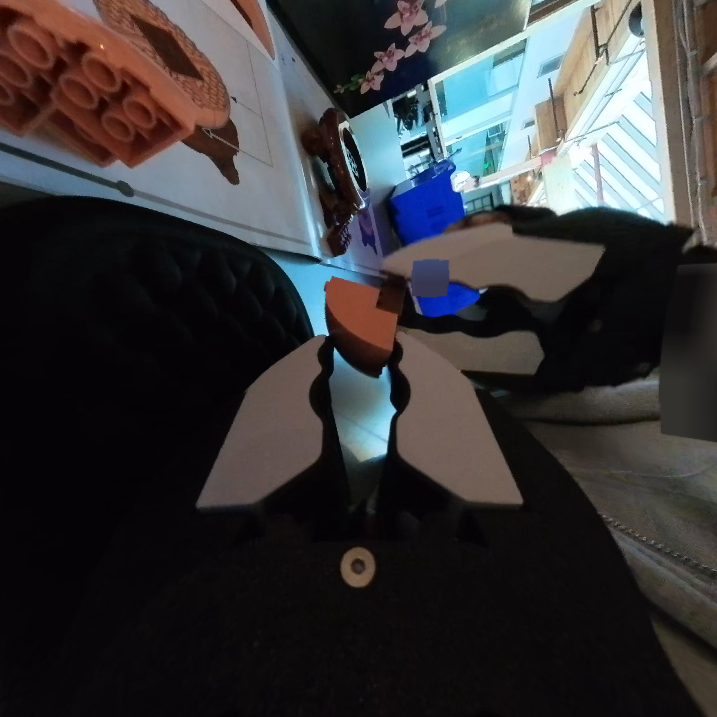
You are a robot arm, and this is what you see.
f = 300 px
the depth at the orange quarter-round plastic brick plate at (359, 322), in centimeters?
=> 11.5
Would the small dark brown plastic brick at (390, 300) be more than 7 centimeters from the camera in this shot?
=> yep
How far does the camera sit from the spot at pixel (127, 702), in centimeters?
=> 3.8
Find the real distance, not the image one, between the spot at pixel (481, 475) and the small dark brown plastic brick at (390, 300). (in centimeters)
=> 7.8
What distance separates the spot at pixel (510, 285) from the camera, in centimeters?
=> 13.3
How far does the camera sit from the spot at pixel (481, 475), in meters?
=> 0.068
